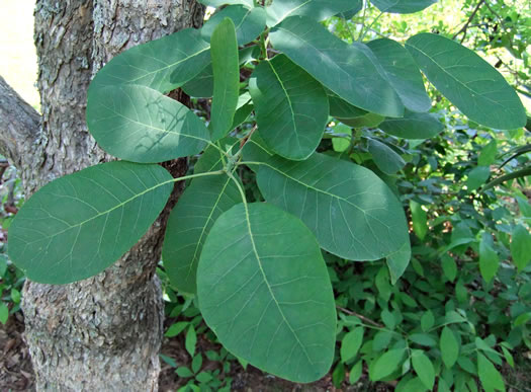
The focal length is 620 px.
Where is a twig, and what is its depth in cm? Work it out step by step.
Pixel: (359, 316)
Opposite edges: (336, 306), (383, 327)
Apparent span = √((383 − 336)² + (327 − 306)²) = 51 px
Actual span ≈ 5.0 cm
Distance from the camera = focal length × actual span ÷ apparent span = 620 × 5.0 ÷ 51 = 60.8 cm
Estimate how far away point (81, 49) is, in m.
0.393
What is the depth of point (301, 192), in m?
0.299
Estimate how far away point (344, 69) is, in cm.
29.0
